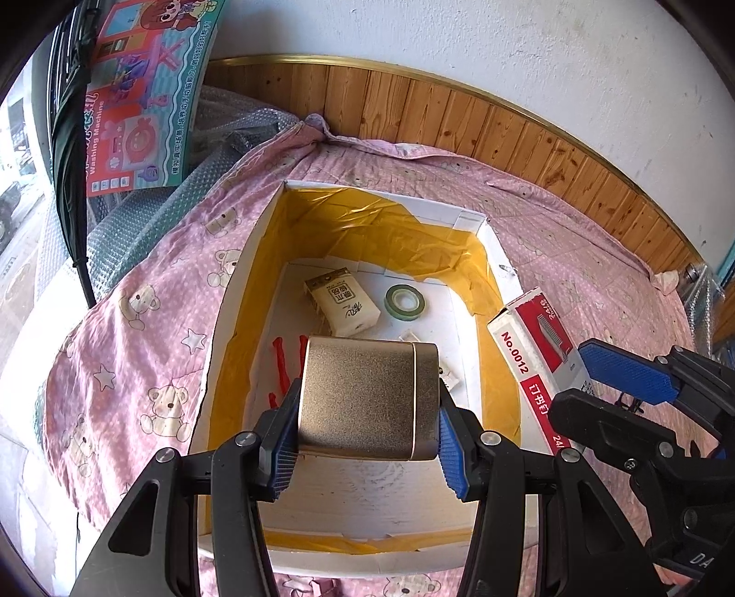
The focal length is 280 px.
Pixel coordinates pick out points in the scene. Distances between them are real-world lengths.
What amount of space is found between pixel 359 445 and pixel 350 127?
0.690 meters

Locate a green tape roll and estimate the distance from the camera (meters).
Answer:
(404, 301), 0.338 meters

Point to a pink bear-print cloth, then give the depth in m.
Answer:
(138,331), 0.233 m

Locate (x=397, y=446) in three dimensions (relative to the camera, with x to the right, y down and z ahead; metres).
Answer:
(0.010, 0.047, 0.090)

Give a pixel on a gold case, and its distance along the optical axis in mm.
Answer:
[368, 397], 97 mm

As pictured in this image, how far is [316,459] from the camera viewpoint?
22.3cm

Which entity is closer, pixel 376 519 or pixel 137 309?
pixel 376 519

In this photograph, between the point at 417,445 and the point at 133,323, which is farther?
the point at 133,323

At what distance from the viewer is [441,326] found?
334 millimetres

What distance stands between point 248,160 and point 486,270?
45.1cm

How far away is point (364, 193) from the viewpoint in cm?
26.9

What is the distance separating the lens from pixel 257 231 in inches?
8.52

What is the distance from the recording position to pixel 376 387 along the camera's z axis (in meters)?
0.099

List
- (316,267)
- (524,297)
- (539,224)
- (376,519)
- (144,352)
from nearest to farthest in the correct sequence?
(524,297) < (376,519) < (144,352) < (316,267) < (539,224)

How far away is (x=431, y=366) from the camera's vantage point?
4.09 inches

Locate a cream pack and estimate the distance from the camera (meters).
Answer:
(342, 306), 0.296 meters

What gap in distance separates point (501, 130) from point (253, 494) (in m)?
0.728

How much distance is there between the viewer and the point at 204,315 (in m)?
0.282

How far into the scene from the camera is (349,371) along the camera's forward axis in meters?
0.101

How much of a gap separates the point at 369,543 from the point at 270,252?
27.4 cm

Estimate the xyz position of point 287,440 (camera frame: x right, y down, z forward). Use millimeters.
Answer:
(-26, 42, 83)

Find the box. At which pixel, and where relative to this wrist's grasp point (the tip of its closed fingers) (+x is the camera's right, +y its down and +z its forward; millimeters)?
(251, 257), offset (-94, -78, 81)
